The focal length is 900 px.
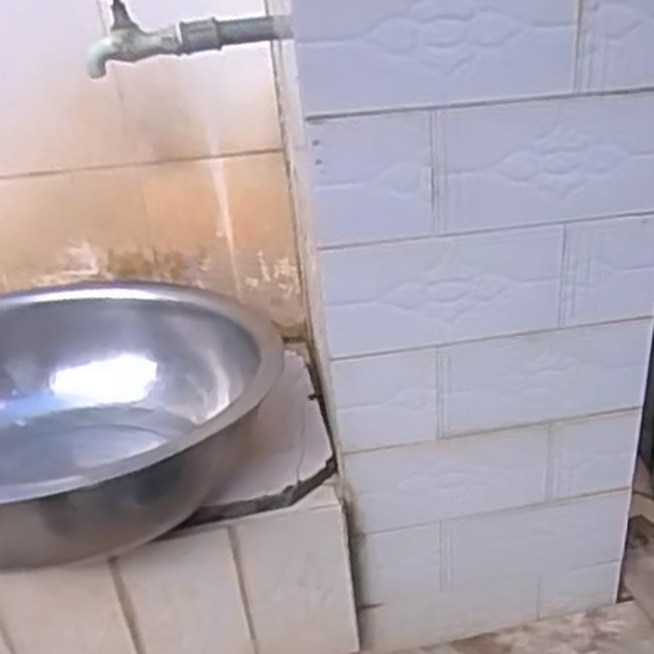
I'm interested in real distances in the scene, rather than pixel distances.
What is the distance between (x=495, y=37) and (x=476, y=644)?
2.884ft

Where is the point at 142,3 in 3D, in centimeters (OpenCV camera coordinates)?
(-21.7, -38.6, 116.8)

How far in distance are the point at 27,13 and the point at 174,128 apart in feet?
0.697

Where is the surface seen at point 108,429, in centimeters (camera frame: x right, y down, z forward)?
(-30.5, 14.9, 132.0)

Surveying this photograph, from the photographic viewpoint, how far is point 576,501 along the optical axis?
3.954 feet

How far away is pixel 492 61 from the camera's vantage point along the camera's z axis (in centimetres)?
88.8

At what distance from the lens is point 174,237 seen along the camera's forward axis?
1.365 metres

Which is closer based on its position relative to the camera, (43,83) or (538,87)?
(538,87)

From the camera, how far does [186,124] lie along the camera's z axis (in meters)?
1.274

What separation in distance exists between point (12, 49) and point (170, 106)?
0.637 feet

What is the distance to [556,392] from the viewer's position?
110.0 centimetres

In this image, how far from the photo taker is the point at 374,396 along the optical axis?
1071 mm

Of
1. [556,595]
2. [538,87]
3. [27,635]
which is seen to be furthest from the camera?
[556,595]

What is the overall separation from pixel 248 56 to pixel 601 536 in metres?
0.809

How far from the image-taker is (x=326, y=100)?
891mm

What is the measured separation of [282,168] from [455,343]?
41.8 cm

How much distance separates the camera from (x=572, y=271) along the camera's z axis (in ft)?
3.349

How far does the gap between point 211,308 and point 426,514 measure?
419 mm

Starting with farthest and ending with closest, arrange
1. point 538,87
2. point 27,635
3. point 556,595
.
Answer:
point 556,595, point 27,635, point 538,87

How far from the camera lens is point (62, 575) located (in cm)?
113.7

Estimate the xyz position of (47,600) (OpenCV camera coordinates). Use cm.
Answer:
(-34.3, 34.2, 114.6)

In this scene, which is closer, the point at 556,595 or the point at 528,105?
the point at 528,105
